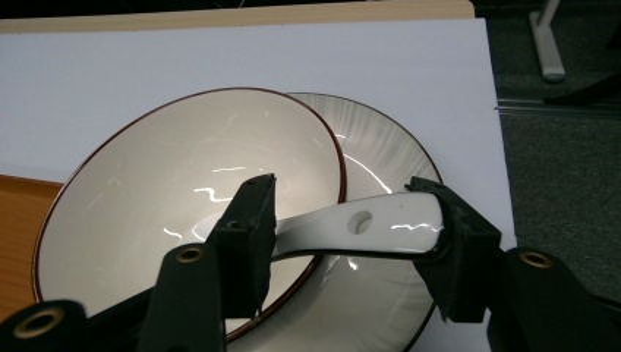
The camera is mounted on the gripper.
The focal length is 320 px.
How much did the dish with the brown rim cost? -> I can't tell its price from a photo.
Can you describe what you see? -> My black gripper is holding a glossy white utensil by its handle, above a pale dish with a brown rim that overlaps another pale dish on a white-covered table.
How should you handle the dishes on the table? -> Gently by the rim, without knocking them together.
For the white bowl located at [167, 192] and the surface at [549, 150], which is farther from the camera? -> The surface at [549, 150].
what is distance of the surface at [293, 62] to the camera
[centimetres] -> Approx. 29.1 cm.
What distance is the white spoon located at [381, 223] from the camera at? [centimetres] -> Approx. 7.8 cm.
